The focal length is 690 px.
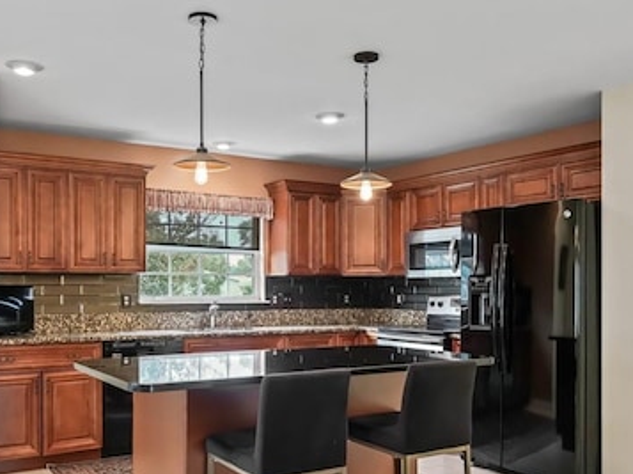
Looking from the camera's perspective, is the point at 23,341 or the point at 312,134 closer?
the point at 23,341

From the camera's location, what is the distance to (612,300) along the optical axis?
424 cm

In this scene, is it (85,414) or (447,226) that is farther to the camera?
(447,226)

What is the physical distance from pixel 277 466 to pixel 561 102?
10.7ft

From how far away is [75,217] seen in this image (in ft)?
16.6

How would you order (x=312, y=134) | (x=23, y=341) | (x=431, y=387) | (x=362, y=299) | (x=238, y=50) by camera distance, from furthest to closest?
1. (x=362, y=299)
2. (x=312, y=134)
3. (x=23, y=341)
4. (x=238, y=50)
5. (x=431, y=387)

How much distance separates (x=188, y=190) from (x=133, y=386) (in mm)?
3891

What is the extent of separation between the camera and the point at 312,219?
6427 mm

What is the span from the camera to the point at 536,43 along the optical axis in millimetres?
3578

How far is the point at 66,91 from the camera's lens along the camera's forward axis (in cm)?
420

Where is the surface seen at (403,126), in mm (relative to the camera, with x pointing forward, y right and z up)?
(5276, 638, 815)

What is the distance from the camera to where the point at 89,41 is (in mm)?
3383

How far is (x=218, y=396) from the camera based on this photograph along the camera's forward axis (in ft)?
9.26

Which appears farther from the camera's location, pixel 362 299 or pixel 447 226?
pixel 362 299

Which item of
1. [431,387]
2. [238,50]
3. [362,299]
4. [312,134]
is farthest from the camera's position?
[362,299]

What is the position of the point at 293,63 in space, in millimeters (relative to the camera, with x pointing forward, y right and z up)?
(3790, -132, 936)

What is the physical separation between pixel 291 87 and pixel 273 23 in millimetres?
1024

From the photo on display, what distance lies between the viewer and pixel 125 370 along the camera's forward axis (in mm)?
2712

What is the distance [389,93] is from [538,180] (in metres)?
1.45

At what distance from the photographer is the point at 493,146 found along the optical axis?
19.3 ft

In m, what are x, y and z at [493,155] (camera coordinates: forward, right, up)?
(5.87, 1.45, 0.66)

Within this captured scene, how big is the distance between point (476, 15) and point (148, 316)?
147 inches

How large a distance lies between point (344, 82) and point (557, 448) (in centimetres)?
257
